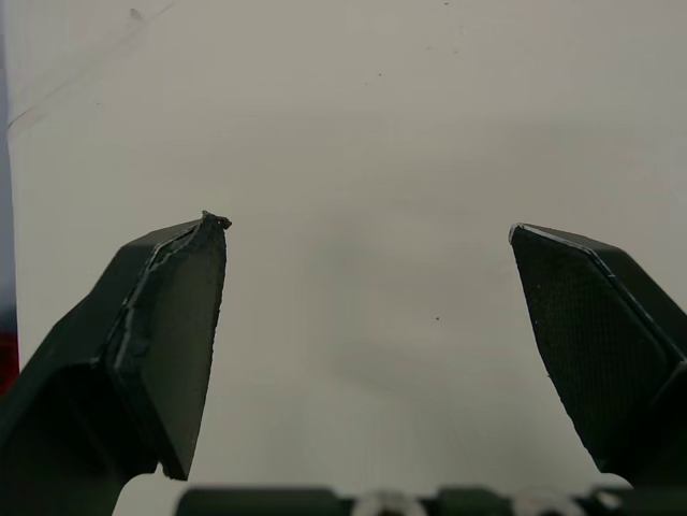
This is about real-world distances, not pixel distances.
From point [129, 259] to point [669, 345] it is eight centimetres.
Of the pair point [205, 370] and point [149, 428], the one farther out is point [205, 370].
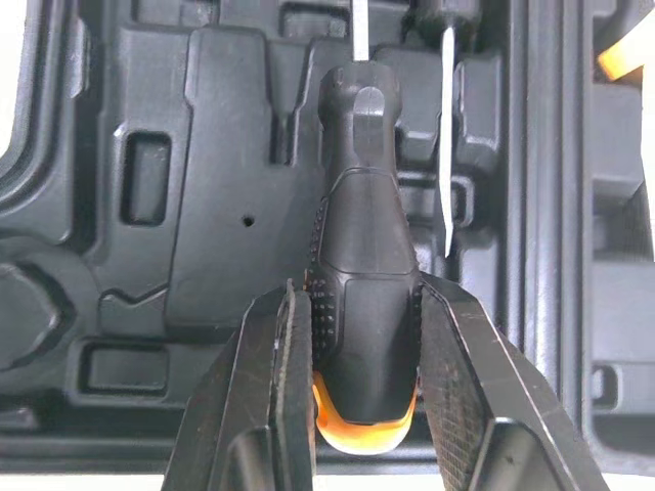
From point [242, 29] to point [388, 394] it is eleven centimetres.
Of the pair point [636, 354] and point [388, 394], the one farther out is point [636, 354].
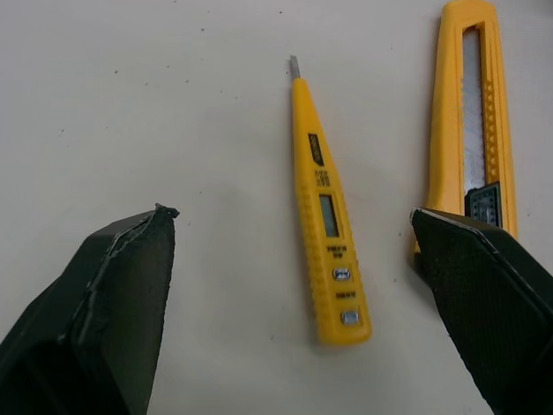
From point [501, 98] to point [398, 95] it is five centimetres.
Of the pair point [398, 95] and point [276, 369], the one farther out is point [398, 95].
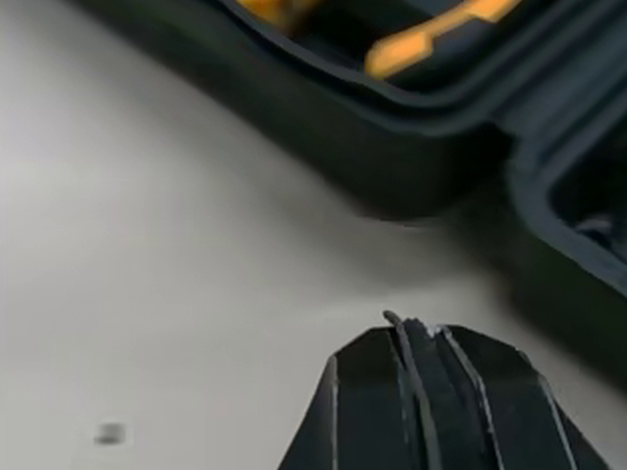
From point [180, 170] to point [329, 188] it is three centimetres.
